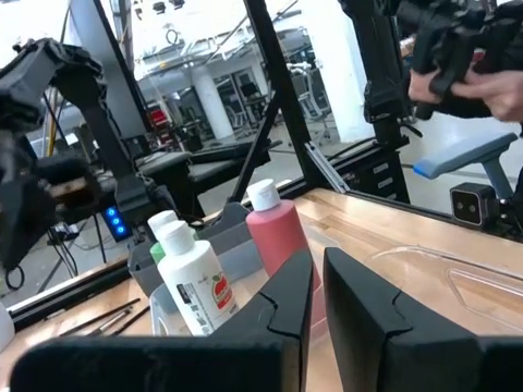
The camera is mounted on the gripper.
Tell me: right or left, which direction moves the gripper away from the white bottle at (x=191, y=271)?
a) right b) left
a
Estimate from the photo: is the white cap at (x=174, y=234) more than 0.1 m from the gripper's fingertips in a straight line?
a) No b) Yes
b
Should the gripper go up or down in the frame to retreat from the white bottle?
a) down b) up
b
